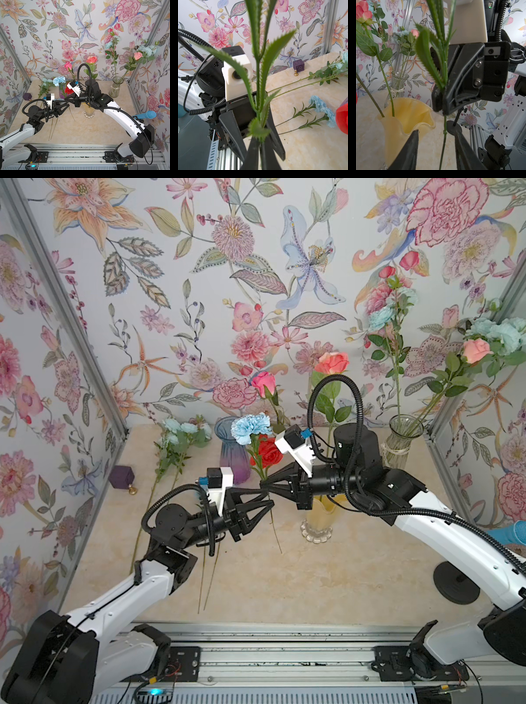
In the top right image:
Query: Given the gripper's current pointing direction, how far ahead of the fingertips is the yellow vase at pixel (395, 134) in centimeters? Reply in plain English.
Result: The gripper's remaining advance to be level with the yellow vase at pixel (395, 134) is 8.4 cm.
Query: If you want to line up with the yellow vase at pixel (395, 134), is it a left or a right move? Reply in plain English.
Result: Aligning the TCP with the yellow vase at pixel (395, 134) requires a shift to the left.
